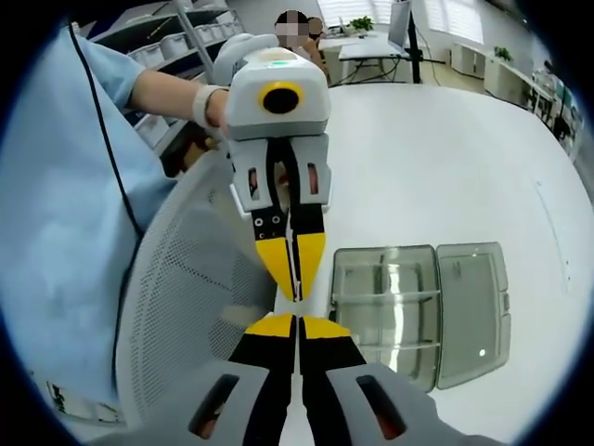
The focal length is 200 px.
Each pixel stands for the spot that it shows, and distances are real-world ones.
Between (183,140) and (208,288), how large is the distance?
154.9 cm

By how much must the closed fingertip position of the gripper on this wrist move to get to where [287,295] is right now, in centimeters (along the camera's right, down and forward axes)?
(-1.2, -1.5, 0.6)

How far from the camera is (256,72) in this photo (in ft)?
0.277

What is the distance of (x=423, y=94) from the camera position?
415 mm

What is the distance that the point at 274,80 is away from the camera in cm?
8.9

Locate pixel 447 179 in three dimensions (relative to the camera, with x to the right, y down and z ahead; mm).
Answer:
(256, -82, 258)

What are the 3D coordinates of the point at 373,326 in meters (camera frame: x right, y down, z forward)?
(0.088, 0.115, 0.196)

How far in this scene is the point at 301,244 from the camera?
0.442 feet

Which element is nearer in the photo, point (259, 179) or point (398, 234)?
point (259, 179)

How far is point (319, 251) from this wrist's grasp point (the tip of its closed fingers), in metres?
0.048

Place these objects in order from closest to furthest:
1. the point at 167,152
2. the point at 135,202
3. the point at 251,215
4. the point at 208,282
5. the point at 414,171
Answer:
the point at 251,215, the point at 135,202, the point at 208,282, the point at 414,171, the point at 167,152

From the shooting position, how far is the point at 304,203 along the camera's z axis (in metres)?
0.140

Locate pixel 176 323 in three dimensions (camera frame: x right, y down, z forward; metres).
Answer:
(-0.151, 0.120, 0.189)

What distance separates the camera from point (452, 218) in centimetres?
22.5

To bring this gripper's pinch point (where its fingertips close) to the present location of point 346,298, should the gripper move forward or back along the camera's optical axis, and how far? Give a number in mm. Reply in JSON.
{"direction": "forward", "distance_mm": 98}

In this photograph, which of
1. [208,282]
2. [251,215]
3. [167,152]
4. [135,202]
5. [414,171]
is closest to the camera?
[251,215]

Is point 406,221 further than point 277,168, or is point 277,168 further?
point 406,221

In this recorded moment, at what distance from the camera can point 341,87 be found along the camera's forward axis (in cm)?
53.8

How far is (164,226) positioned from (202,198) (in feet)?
0.204

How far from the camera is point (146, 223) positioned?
7.05 inches

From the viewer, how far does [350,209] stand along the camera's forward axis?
287 mm

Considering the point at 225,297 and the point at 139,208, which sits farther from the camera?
the point at 225,297

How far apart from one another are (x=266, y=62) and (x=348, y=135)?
0.337m

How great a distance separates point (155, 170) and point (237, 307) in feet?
0.725

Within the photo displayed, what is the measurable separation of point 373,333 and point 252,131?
0.772 ft

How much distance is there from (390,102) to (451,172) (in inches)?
11.47

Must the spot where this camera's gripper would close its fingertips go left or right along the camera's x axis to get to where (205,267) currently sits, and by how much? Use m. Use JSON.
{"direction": "left", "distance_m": 0.127}
